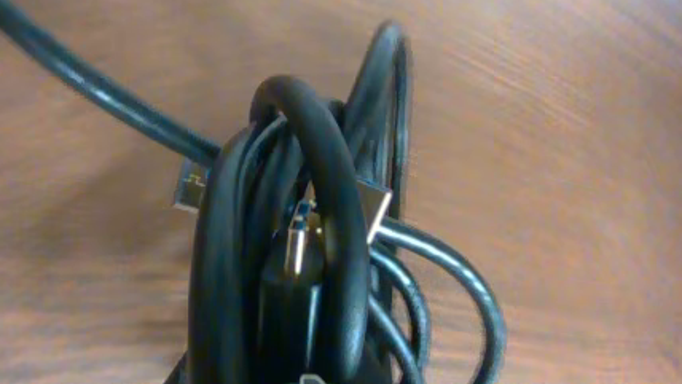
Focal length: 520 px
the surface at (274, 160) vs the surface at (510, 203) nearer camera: the surface at (274, 160)
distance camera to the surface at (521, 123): 0.360 m
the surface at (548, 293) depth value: 0.358 m
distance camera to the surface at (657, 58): 0.538 m
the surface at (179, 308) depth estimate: 0.191 m
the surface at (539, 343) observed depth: 0.344 m
